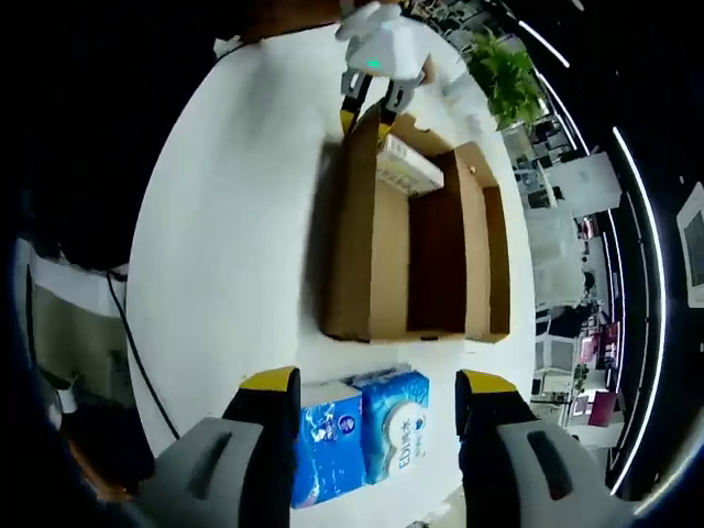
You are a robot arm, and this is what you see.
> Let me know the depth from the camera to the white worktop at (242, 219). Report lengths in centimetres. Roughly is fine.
21 centimetres
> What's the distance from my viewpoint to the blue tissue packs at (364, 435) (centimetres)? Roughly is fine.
21 centimetres
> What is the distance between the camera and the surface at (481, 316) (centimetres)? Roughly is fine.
34 centimetres
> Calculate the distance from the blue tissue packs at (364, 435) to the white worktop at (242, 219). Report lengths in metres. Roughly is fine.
0.27 metres
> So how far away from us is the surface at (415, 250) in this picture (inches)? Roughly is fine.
14 inches
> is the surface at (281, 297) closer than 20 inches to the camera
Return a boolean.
true
